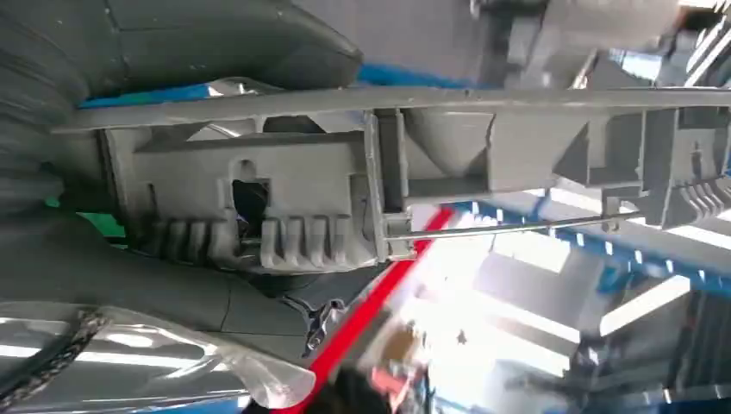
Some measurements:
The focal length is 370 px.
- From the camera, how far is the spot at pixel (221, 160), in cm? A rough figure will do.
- 8 centimetres
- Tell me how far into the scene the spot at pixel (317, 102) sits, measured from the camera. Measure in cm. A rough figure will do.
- 7 centimetres
